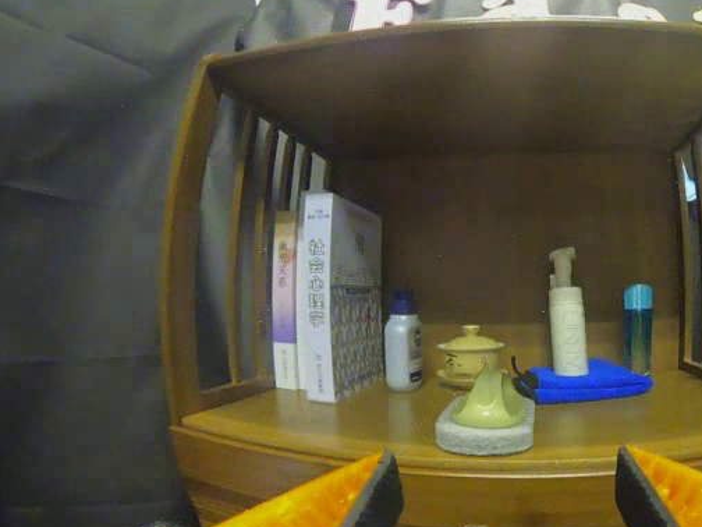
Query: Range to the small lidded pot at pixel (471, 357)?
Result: 18.2 inches
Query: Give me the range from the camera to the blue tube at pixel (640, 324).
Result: 16.7 inches
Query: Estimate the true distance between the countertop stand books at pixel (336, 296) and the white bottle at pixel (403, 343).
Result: 3.7 inches
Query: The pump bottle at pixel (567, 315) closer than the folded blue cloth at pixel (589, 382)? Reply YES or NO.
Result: NO
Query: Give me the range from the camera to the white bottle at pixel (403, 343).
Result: 18.7 inches
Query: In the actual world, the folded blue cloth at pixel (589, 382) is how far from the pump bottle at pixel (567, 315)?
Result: 4.2 inches
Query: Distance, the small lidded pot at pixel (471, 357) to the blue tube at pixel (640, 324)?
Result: 7.7 inches
